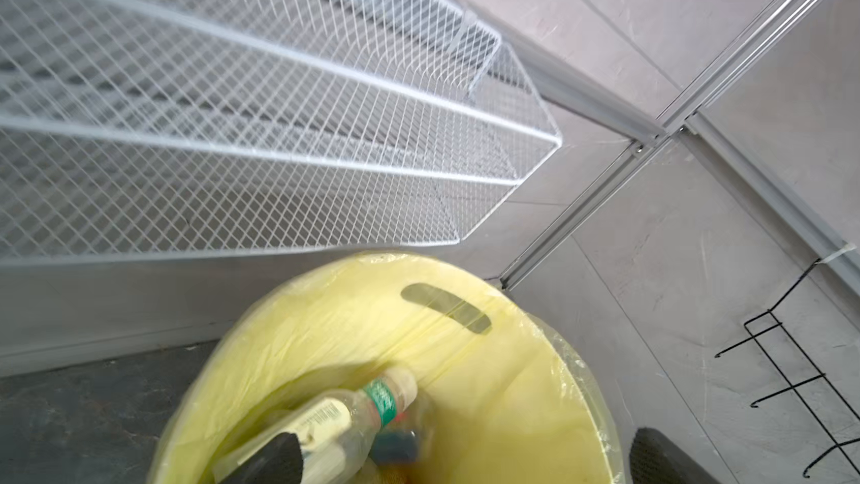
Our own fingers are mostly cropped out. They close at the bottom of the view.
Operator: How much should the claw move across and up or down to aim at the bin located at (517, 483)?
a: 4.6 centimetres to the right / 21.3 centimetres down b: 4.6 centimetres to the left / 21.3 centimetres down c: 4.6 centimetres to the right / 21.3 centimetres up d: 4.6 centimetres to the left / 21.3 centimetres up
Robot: a
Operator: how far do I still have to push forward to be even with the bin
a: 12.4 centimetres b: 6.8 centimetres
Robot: a
